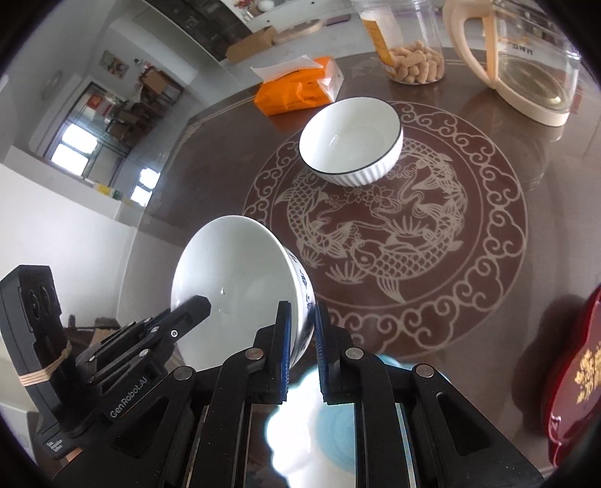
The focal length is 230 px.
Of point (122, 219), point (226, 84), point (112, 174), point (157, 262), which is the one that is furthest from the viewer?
point (112, 174)

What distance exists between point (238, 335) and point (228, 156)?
36.4 cm

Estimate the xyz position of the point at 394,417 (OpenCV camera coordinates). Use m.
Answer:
(0.026, 0.045, 0.045)

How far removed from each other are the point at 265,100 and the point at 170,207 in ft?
1.057

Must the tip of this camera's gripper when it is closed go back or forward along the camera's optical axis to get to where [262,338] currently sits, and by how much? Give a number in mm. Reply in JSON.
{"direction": "back", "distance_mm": 34}

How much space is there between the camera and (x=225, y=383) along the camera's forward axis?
0.202ft

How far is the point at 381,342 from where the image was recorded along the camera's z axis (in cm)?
19.0

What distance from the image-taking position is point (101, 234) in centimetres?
147.0

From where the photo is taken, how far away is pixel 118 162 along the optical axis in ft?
11.725

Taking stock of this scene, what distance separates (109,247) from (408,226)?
7.237 ft

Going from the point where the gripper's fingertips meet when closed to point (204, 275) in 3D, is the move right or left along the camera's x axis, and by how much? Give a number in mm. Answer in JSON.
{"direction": "left", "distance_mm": 69}

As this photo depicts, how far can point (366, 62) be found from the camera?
1.029ft

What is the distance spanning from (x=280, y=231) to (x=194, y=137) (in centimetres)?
47.7

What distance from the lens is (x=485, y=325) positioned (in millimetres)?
144

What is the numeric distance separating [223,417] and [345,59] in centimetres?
52.9

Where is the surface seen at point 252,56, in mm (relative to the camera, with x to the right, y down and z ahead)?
(-524, -2246, 1989)

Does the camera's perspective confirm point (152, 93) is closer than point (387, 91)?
No

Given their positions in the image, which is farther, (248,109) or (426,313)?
(248,109)

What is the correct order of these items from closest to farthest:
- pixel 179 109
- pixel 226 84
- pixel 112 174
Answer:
1. pixel 226 84
2. pixel 179 109
3. pixel 112 174

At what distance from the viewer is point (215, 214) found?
370 millimetres

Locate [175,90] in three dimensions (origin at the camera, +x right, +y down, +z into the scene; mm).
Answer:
(-2182, -2831, 3012)

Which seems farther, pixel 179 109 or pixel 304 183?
pixel 179 109

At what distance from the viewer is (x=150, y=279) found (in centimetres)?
43.8

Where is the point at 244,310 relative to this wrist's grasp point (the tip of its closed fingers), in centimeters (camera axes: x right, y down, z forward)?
(-3.9, 0.8, 3.0)

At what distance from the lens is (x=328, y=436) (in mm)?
171

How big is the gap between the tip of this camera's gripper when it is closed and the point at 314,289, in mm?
113

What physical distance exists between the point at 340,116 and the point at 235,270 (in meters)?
0.204
